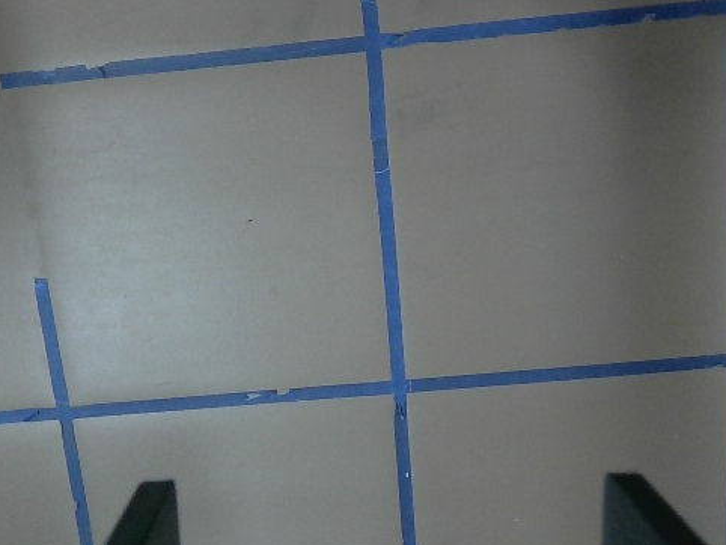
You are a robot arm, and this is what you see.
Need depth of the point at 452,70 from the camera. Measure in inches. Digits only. 17.9
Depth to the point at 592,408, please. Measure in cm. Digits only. 51.3
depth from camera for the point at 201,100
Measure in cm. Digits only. 45.7
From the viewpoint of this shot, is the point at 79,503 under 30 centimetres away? No
